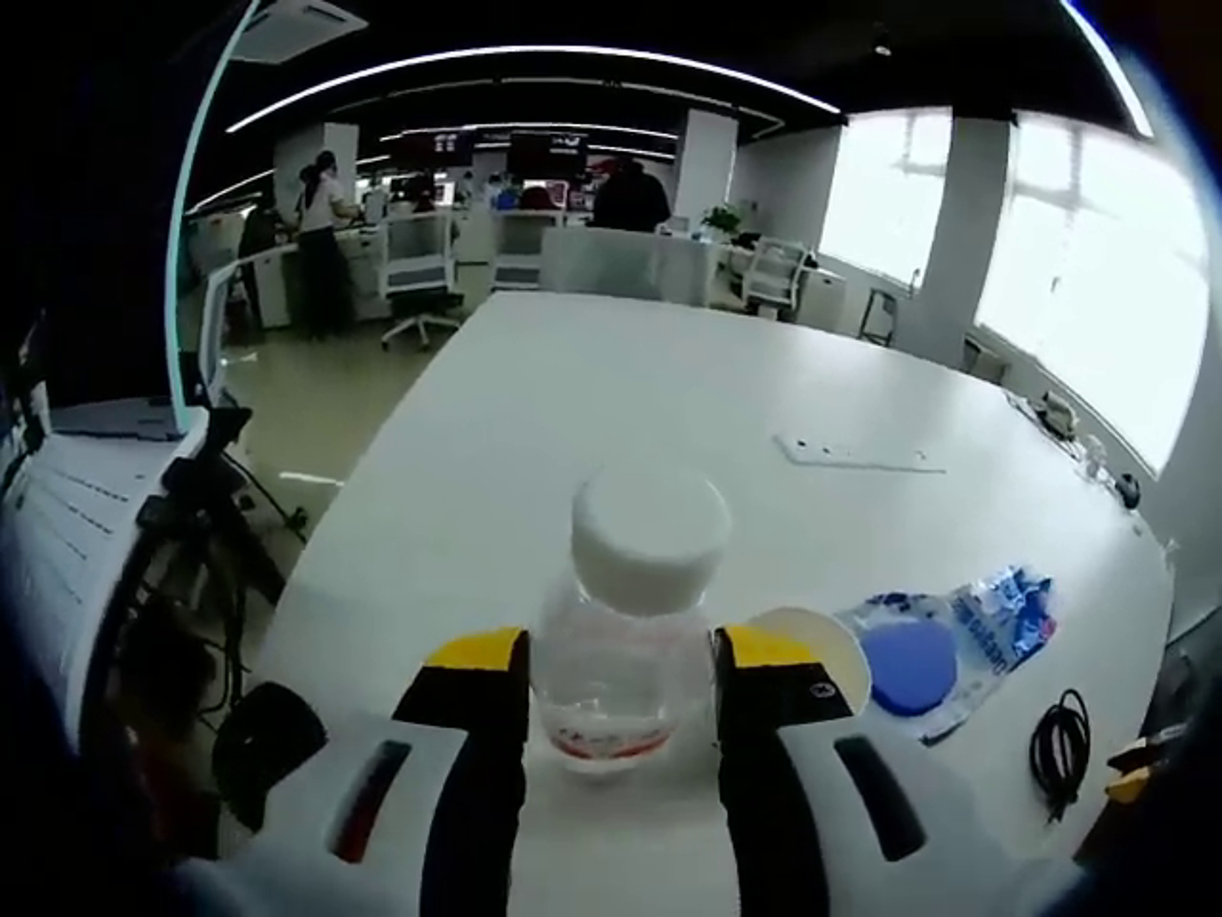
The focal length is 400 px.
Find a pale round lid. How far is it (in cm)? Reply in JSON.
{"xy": [652, 520], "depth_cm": 7.0}
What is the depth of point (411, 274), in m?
2.07
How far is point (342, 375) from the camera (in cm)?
197.5
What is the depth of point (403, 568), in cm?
24.3
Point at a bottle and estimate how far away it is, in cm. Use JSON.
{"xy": [621, 640], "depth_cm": 8.0}
